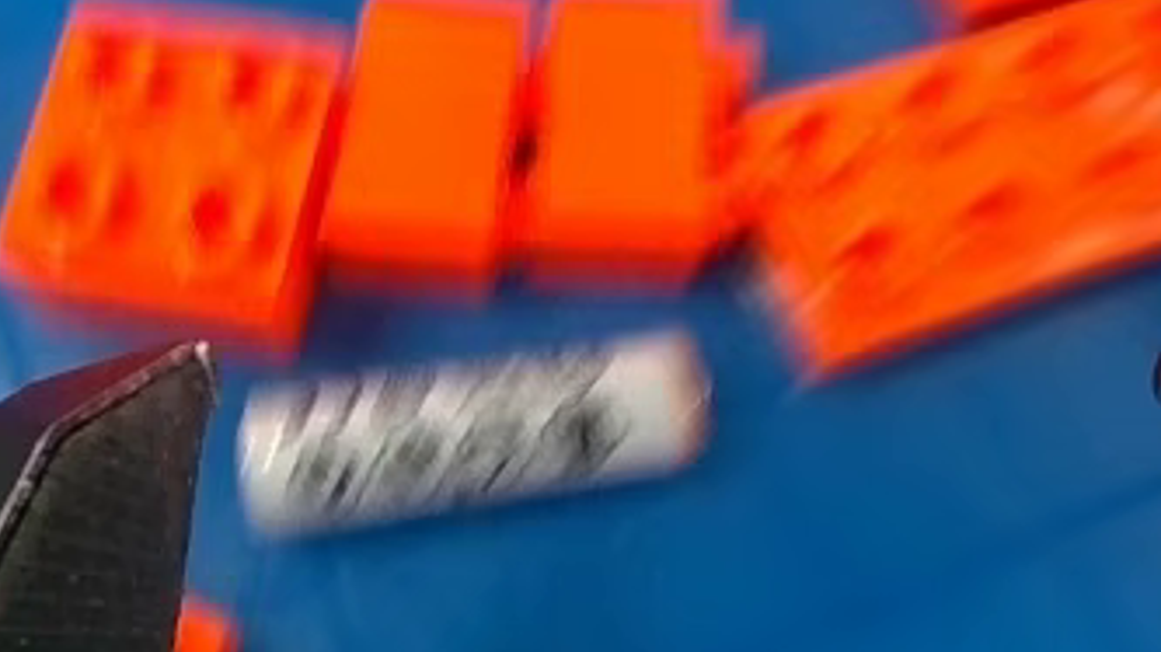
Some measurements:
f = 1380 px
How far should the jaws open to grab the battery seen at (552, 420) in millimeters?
16

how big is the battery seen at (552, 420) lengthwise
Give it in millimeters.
52

